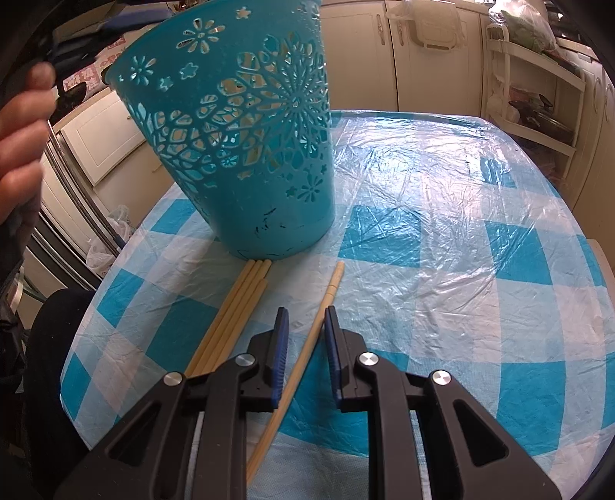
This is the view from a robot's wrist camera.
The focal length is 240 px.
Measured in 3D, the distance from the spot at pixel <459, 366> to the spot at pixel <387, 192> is fifteen centimetres.
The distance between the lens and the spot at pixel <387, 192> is nineteen centimetres.
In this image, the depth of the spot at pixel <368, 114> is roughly thirty-one centimetres.
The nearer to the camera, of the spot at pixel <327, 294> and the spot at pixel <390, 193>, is the spot at pixel <327, 294>.
